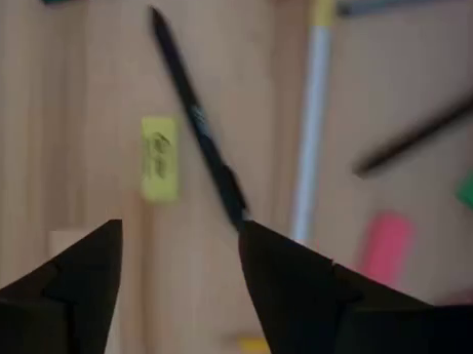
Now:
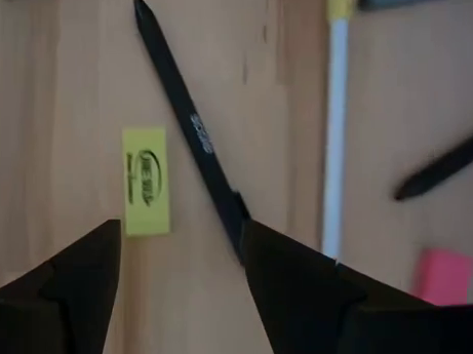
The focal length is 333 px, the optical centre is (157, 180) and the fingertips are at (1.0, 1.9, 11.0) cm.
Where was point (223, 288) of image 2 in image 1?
[218, 245]
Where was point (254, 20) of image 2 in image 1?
[251, 23]
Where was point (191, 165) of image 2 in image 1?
[195, 146]
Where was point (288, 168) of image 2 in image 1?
[272, 148]
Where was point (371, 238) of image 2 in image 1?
[336, 207]
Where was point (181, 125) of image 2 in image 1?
[187, 113]
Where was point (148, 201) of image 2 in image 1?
[162, 174]
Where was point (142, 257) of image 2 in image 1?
[155, 219]
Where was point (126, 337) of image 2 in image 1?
[142, 283]
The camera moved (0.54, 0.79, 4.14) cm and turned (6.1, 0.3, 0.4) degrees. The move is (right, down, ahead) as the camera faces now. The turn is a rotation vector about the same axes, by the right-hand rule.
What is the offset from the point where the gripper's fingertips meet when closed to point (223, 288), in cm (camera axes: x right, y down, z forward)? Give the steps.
In image 1: (218, 245)
Lens distortion: small
Corrected for the turn = (218, 245) rotated by (-6.1, -0.3, -0.4) degrees = (218, 282)
Shift in y = 282 - 288 = -6 px, too small to triangulate
Depth ~ 15.6 cm
Right of the camera = (x - centre x) * depth / focal length = (223 - 157) * 15.6 / 333 = 3.1 cm
Down from the camera = (y - centre y) * depth / focal length = (288 - 180) * 15.6 / 333 = 5.1 cm
Offset = (right, down, depth) - fingertips = (3.1, 5.1, 15.6) - (1.0, 1.9, 11.0) = (2.1, 3.2, 4.6) cm
Between the fingers? no
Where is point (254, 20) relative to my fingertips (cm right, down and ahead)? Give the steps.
In image 1: (251, 23)
Lens distortion: small
Corrected for the turn = (251, 23) rotated by (-6.1, -0.3, -0.4) degrees = (244, 64)
Shift in y = 64 - 20 = 44 px
Pixels from centre = 64 - 180 = -116 px
Depth = (focal length * move down - pixels from centre * move ahead) / shift = (333 * 0.79 - (-116) * 4.14) / 44 = (263.07 - (-480.24)) / 44 = 743.31 / 44 = 16.9 cm
Right of the camera = (x - centre x) * depth / focal length = (254 - 157) * 16.9 / 333 = 4.9 cm
Down from the camera = (y - centre y) * depth / focal length = (20 - 180) * 16.9 / 333 = -8.1 cm
Offset = (right, down, depth) - fingertips = (4.9, -8.1, 16.9) - (1.0, 1.9, 11.0) = (3.9, -10.0, 5.9) cm
Between the fingers? no
